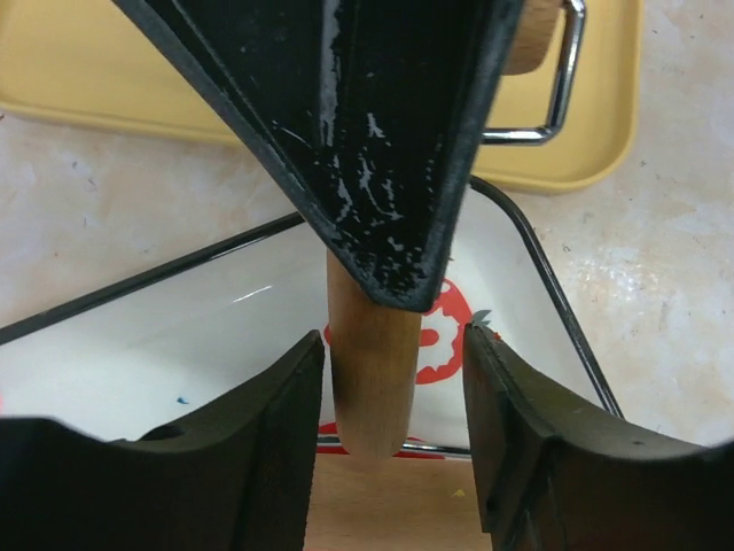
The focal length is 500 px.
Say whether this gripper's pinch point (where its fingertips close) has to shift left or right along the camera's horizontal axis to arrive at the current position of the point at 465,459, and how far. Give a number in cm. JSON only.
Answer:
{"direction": "right", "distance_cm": 2.8}

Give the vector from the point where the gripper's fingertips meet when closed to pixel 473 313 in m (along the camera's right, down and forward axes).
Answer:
(0.034, -0.003, 0.056)

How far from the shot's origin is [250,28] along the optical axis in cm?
7.1

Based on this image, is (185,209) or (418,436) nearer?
(418,436)

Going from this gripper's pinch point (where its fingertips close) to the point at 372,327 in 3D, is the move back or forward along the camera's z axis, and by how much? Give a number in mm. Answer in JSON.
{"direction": "back", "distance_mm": 32}

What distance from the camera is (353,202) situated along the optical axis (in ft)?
0.282

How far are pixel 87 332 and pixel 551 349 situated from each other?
0.194 m

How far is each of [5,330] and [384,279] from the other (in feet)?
0.633

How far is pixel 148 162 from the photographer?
23.5cm

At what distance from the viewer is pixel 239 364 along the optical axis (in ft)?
0.684

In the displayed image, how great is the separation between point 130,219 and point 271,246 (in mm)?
69

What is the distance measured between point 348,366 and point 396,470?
0.085 m

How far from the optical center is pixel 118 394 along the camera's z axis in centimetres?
21.0

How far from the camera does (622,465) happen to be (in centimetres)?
4.7

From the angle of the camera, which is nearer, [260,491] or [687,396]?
[260,491]

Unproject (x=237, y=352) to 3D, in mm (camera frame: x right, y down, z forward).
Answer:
(-53, 32, 209)

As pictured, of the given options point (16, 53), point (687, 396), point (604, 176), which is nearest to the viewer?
point (687, 396)

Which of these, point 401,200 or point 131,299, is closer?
point 401,200

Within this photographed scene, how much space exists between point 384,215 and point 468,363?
2.80 inches

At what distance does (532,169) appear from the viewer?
0.217 m

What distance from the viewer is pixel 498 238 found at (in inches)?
8.01

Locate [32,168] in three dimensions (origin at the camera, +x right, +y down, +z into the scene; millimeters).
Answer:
(-155, -50, 239)

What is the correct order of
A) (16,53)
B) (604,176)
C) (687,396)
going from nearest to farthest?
1. (687,396)
2. (604,176)
3. (16,53)

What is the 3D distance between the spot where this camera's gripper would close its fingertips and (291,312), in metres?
0.075

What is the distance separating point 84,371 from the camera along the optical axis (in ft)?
0.699

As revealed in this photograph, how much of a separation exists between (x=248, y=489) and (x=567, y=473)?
0.043m

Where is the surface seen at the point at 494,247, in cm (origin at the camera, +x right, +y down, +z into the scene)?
(5.4, -1.2, 20.5)
